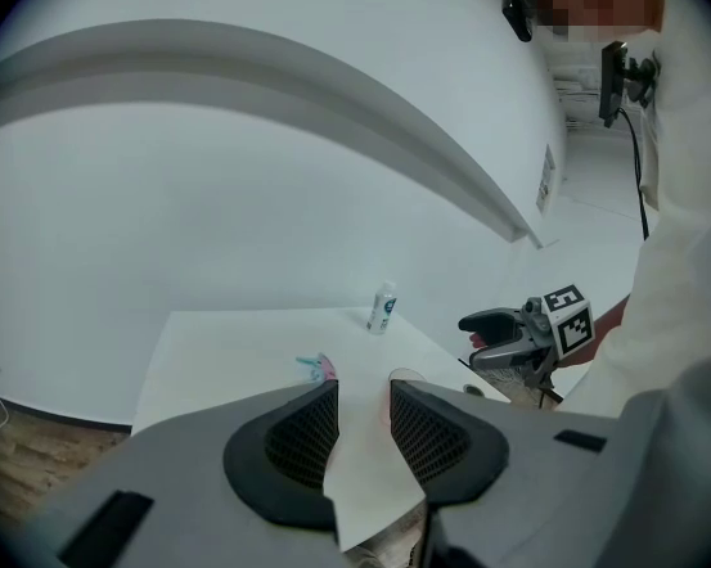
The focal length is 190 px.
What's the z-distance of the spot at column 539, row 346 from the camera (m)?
0.189 metres
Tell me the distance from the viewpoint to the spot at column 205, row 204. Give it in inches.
17.7 inches
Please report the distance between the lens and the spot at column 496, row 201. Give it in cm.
100.6 centimetres
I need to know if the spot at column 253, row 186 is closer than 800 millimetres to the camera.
yes
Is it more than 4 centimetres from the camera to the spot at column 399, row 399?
yes
